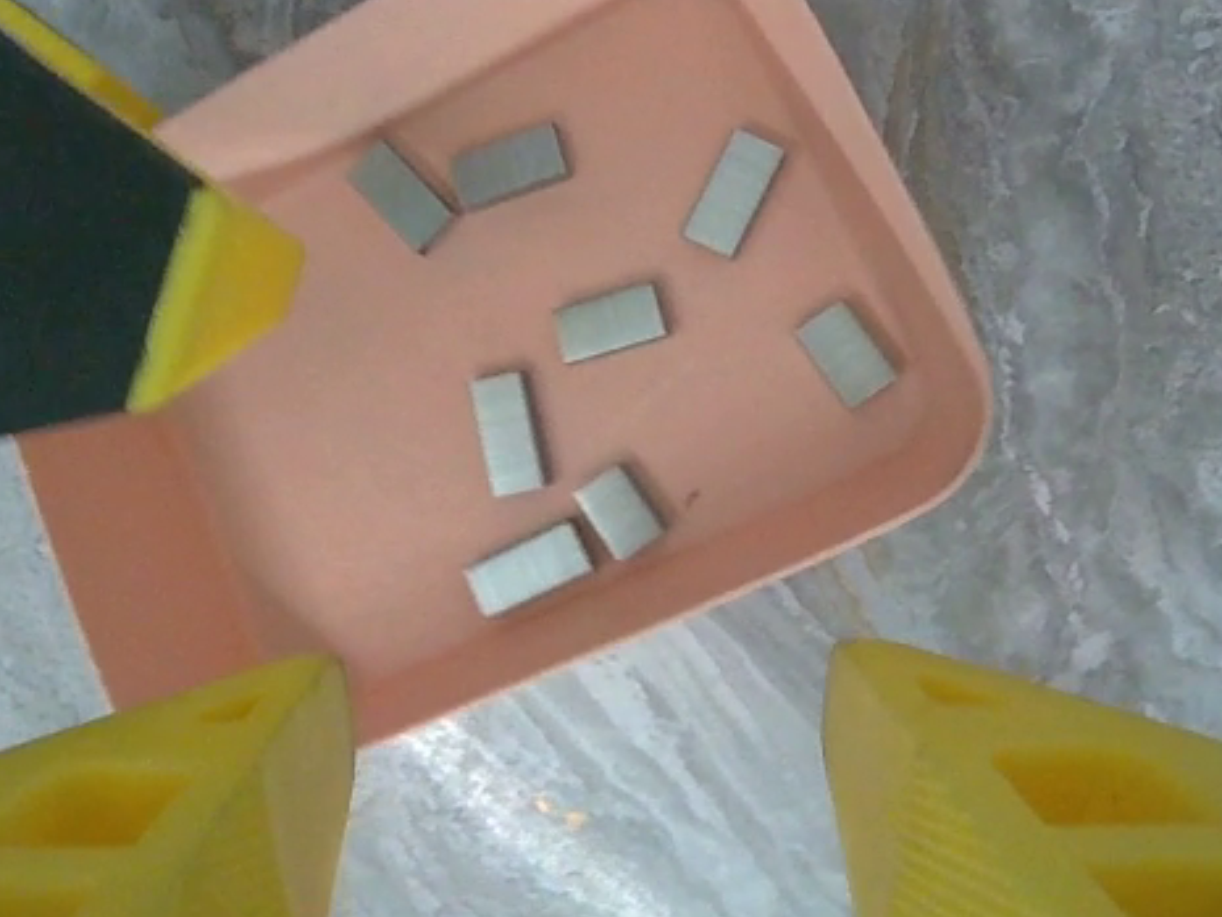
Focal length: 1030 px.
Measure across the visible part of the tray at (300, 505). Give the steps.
Real size: about 18.2 cm
Opposite edges: (54, 544), (874, 134)
Size in the image = sqrt((874 - 54)^2 + (544 - 134)^2) = 917 px
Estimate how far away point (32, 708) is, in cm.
25.9
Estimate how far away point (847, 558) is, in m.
0.214
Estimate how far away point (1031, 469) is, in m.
0.207
